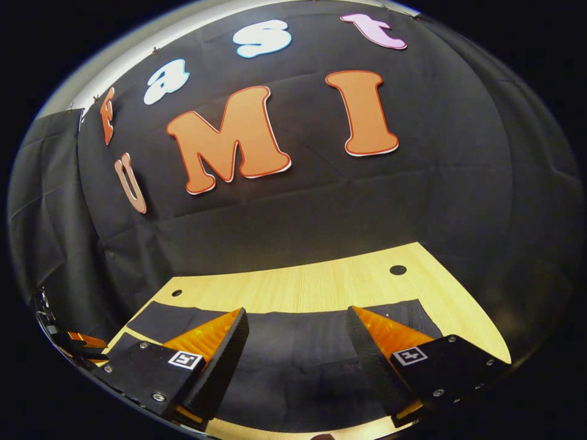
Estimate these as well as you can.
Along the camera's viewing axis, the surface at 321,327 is 37.0 cm out.
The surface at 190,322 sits 45.2 cm from the camera.
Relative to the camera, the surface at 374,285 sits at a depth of 48.0 cm.
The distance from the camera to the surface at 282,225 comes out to 61.2 cm.
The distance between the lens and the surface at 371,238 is 62.0 cm.
